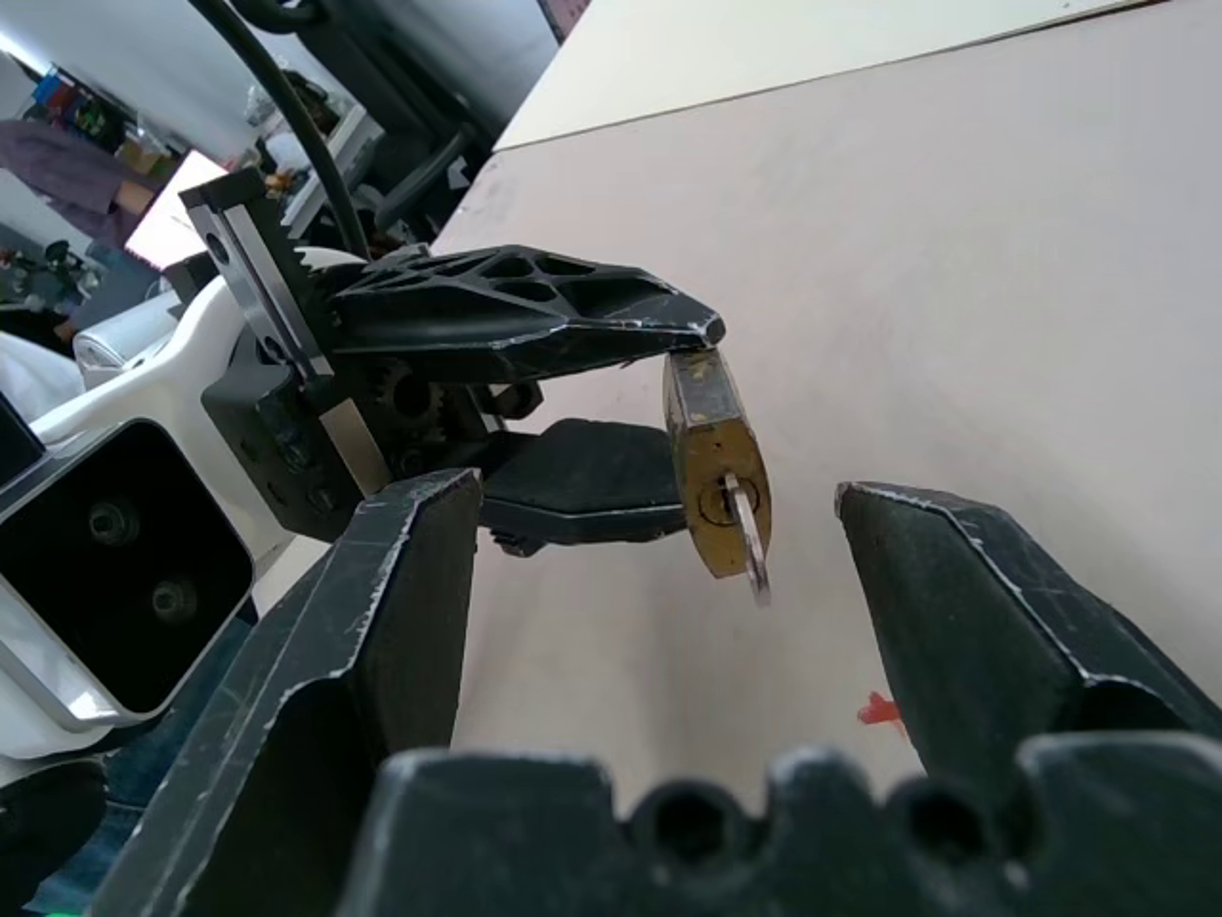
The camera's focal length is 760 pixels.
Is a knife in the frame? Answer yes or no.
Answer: No
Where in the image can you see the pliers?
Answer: I'd need a view that shows the pliers, and this one doesn't.
Give a pixel on a brass padlock, and its distance along the optical axis in centimetres.
Answer: 711,470, 9.4 cm
Point to a key.
Answer: 751,547
